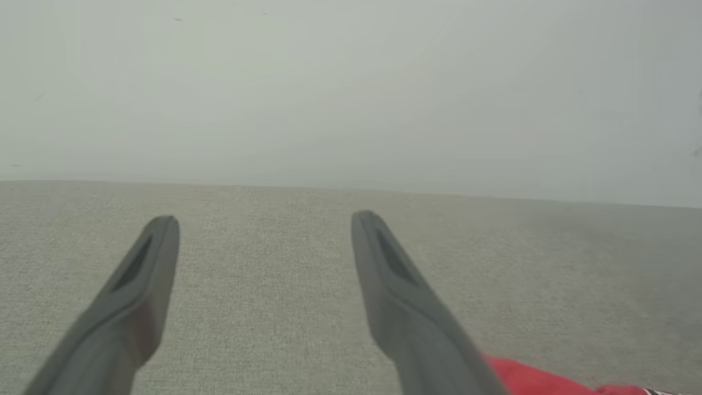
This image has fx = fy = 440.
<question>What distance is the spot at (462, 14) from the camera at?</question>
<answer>62.2 cm</answer>
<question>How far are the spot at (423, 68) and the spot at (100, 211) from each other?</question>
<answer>47.4 cm</answer>
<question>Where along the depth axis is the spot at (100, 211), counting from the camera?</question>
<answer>41.3 cm</answer>
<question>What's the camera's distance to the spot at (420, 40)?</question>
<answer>63.0 cm</answer>
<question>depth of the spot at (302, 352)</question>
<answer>29.0 cm</answer>
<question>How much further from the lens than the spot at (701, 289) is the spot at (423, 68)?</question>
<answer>22.9 cm</answer>
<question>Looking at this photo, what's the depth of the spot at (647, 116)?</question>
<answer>74.4 cm</answer>
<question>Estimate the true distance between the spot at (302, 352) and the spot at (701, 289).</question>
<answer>36.5 cm</answer>
